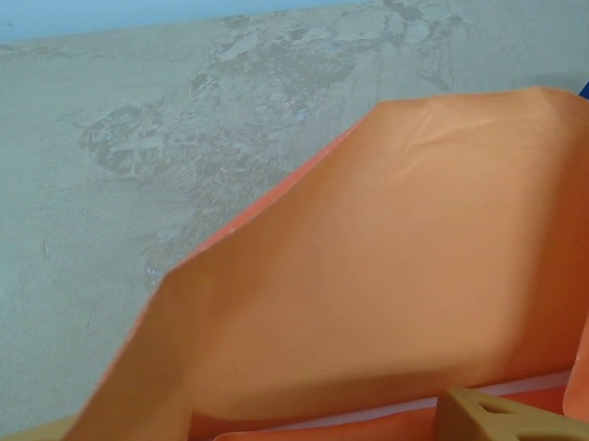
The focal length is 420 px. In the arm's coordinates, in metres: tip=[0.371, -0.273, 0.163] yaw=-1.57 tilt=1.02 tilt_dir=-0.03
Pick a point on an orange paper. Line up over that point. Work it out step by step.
Orange paper: at (427, 258)
Spot straight below the gripper: (298, 410)
Gap right in the image: about 0.023 m
Gap up in the image: about 0.023 m
Image right, in the arm's axes = (cos(yaw), sin(yaw)) = (cos(-1.57), sin(-1.57)) = (0.001, -1.000)
Image up, in the arm's axes = (-sin(yaw), cos(yaw)) = (1.000, 0.001)
Move = gap right * image right + gap up * image up = 0.023 * (0.001, -1.000) + 0.023 * (1.000, 0.001) = (0.023, -0.023) m
New position = tip + move = (0.371, -0.273) + (0.023, -0.023) = (0.394, -0.296) m
Distance to move = sqrt(0.023^2 + (-0.023)^2) = 0.033 m
Lined up before the move (within 0.02 m)? 0.033 >= 0.02, so no
